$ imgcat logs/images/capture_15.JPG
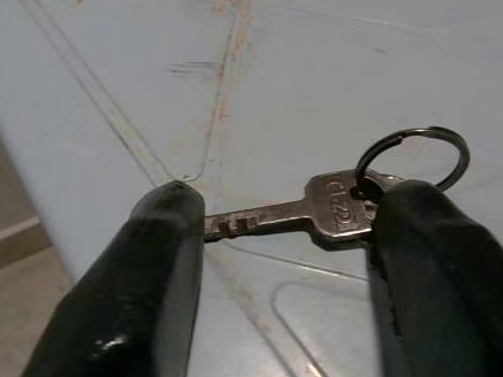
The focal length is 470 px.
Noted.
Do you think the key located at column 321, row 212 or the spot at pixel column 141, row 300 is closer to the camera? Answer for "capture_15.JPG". the spot at pixel column 141, row 300
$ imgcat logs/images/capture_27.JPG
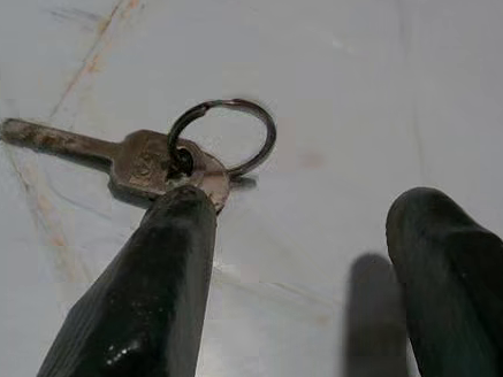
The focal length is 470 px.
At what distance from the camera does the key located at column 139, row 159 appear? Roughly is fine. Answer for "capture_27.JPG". 113 millimetres
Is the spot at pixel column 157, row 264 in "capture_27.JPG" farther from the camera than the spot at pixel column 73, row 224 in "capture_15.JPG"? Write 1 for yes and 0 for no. 0
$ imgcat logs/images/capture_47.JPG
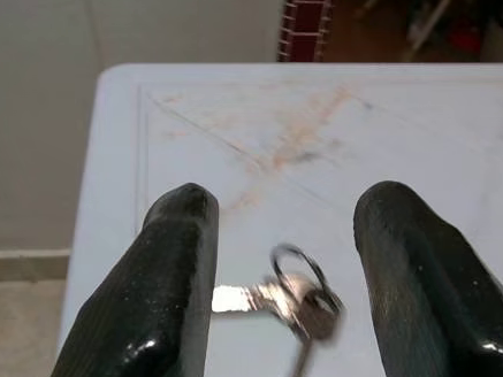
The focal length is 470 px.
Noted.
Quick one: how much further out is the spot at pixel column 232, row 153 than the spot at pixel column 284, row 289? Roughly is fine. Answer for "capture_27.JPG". 21 millimetres
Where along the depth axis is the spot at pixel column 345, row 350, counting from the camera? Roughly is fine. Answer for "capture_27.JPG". 101 millimetres
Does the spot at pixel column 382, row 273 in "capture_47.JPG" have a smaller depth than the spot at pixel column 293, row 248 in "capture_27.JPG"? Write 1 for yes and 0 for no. 1
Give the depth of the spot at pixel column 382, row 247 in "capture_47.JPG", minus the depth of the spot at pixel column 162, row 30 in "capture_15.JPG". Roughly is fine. -77 millimetres
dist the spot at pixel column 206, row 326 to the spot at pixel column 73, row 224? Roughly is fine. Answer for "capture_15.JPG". 42 millimetres
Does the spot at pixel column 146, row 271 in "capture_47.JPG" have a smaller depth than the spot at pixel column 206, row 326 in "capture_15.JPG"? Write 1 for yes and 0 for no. 1
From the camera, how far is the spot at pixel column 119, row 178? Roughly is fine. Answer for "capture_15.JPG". 119 millimetres
